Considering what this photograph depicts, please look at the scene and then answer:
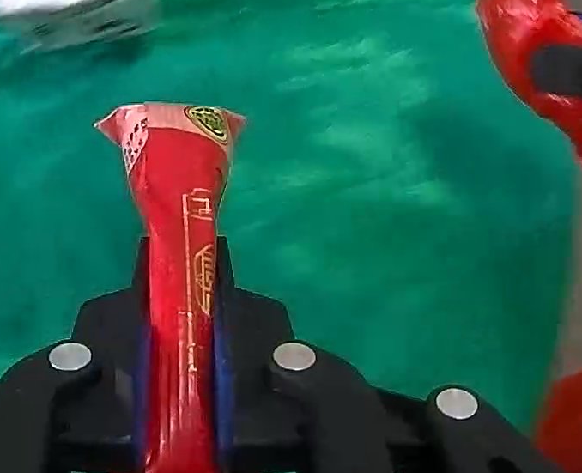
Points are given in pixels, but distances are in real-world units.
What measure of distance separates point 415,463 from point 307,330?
0.313ft

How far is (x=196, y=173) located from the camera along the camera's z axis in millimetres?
120

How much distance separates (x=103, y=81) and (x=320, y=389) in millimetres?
144

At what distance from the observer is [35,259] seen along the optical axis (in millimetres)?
147

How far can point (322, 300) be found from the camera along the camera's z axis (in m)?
0.177

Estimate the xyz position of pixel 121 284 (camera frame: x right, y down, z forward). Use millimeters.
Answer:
(-51, 16, 155)

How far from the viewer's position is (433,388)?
0.182 metres

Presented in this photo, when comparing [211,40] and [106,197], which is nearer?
[106,197]

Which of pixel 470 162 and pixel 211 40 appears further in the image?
pixel 470 162

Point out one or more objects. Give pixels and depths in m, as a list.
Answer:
- red wrapper (184,244): 0.108 m

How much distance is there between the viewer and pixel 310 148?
197 mm

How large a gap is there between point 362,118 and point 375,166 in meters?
0.021

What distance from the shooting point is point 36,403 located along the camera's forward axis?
0.067 m

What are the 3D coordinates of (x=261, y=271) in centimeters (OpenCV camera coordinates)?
(-0.9, 1.2, 17.3)

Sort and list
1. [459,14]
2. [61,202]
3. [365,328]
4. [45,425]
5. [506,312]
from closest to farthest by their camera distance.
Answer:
[45,425] < [61,202] < [365,328] < [506,312] < [459,14]

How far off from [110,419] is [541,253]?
0.208 meters

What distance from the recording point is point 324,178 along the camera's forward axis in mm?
194

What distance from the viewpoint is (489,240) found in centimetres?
21.5
